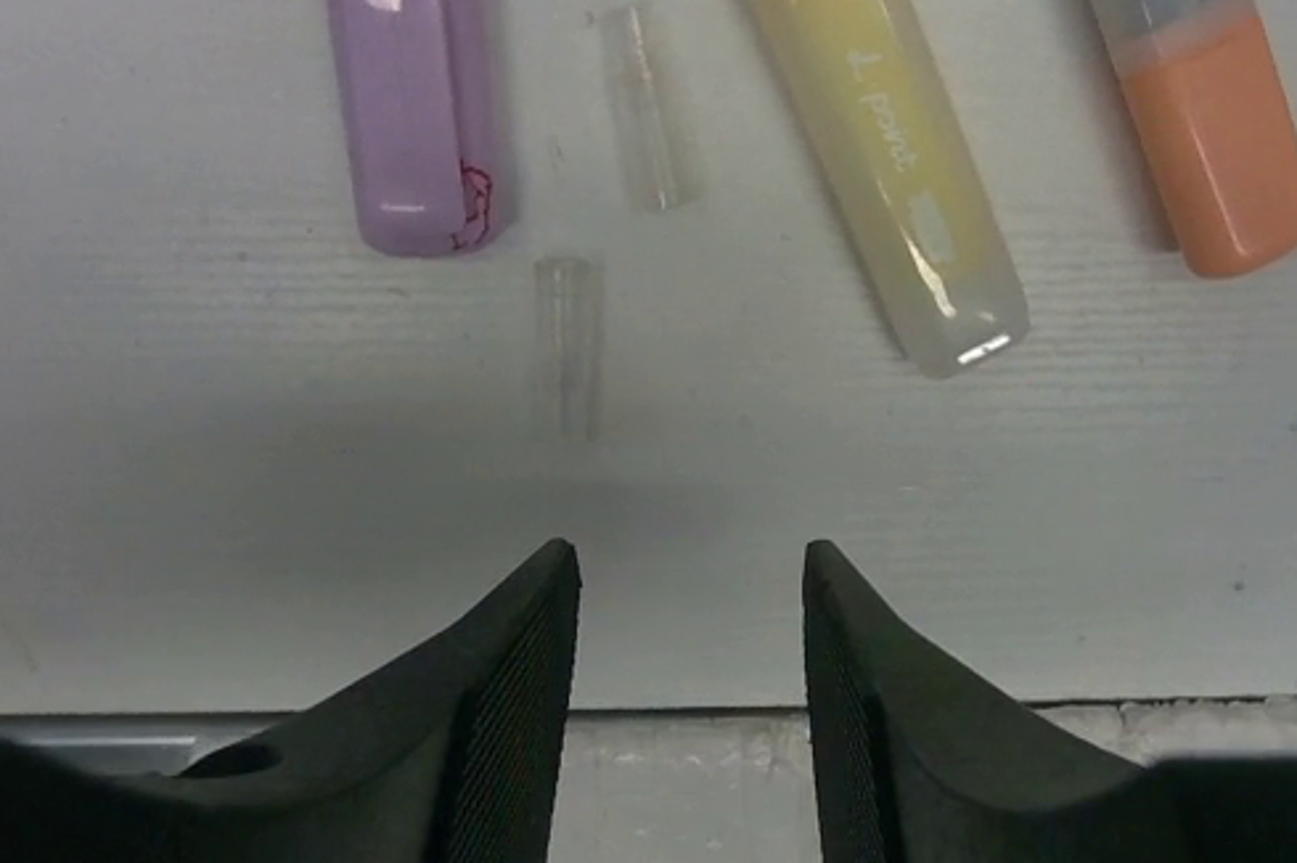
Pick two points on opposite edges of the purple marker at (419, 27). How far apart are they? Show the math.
True size ≈ 2.3 cm
Opposite edges: (335, 35), (485, 21)
Apparent size = sqrt((485 - 335)^2 + (35 - 21)^2) = 151 px
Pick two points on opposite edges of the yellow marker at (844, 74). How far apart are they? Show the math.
True size ≈ 2.3 cm
Opposite edges: (793, 97), (924, 40)
Apparent size = sqrt((924 - 793)^2 + (97 - 40)^2) = 143 px
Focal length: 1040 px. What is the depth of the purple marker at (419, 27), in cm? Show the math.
Depth = focal length * true size / apparent size = 1040 * 2.3 / 151 = 15.8 cm
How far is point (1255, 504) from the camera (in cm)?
21.3
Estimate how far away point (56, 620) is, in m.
0.196
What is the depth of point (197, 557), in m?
0.194
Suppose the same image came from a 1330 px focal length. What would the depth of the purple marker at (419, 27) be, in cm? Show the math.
Depth = focal length * true size / apparent size = 1330 * 2.3 / 151 = 20.3 cm
